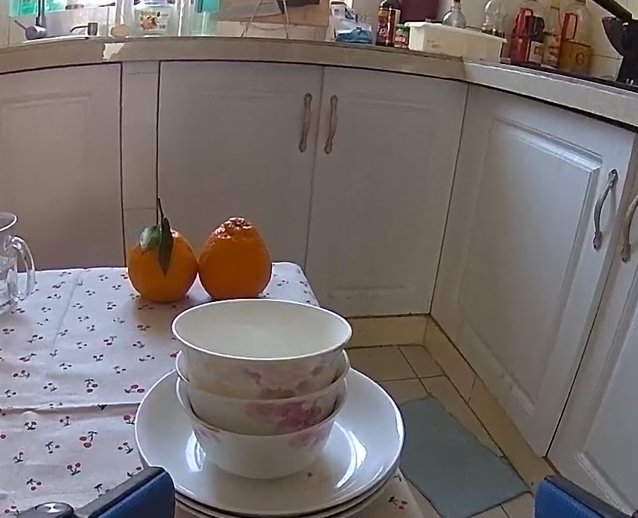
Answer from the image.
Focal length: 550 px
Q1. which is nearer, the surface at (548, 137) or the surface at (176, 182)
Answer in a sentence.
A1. Comparing the surface at (548, 137) and the surface at (176, 182), the smaller distance from the camera belongs to the surface at (548, 137).

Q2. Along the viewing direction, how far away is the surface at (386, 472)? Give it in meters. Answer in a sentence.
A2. The estimated depth of the surface at (386, 472) from the camera is 0.32 m.

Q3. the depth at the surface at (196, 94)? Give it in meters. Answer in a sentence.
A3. From the lens, the surface at (196, 94) is about 1.24 m away.

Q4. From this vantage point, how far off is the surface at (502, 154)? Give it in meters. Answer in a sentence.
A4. Seen from the camera, the surface at (502, 154) lies at a depth of 1.21 m.

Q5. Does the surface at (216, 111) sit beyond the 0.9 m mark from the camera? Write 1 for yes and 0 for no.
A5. 1

